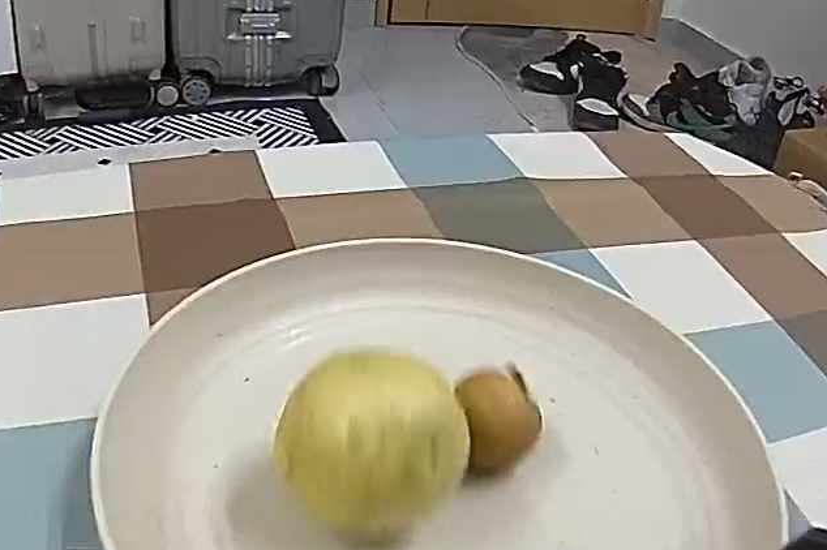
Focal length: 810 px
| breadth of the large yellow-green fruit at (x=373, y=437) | 0.048 meters. |
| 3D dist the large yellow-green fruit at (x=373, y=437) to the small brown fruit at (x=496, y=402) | 0.052 meters. |
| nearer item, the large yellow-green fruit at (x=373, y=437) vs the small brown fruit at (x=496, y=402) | The large yellow-green fruit. |
